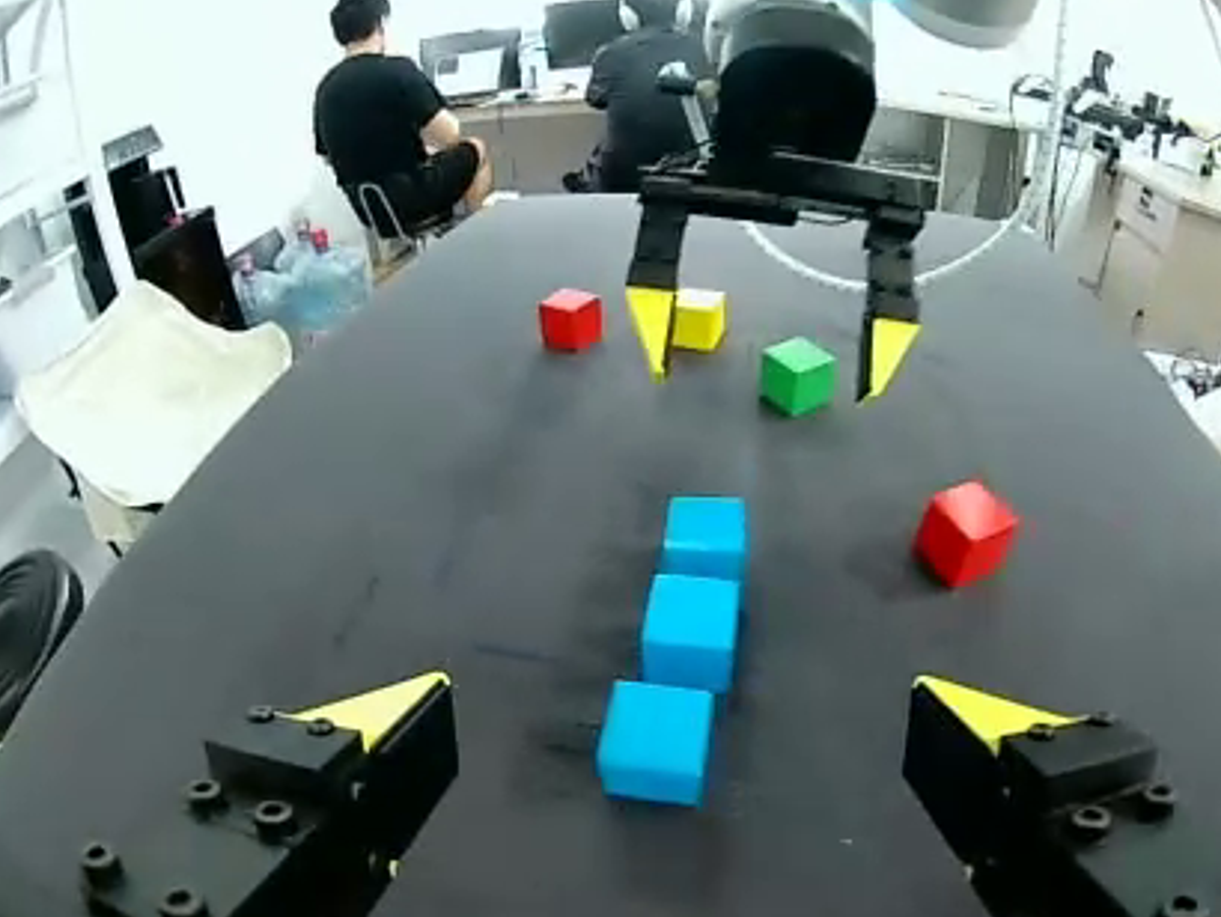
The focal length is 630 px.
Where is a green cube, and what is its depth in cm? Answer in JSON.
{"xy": [799, 370], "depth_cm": 33.6}
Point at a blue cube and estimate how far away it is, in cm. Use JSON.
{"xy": [653, 754], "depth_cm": 17.0}
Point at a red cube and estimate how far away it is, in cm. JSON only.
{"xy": [963, 540], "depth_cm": 23.7}
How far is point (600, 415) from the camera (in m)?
0.36
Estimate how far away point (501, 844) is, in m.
0.17
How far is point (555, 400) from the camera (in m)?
0.37
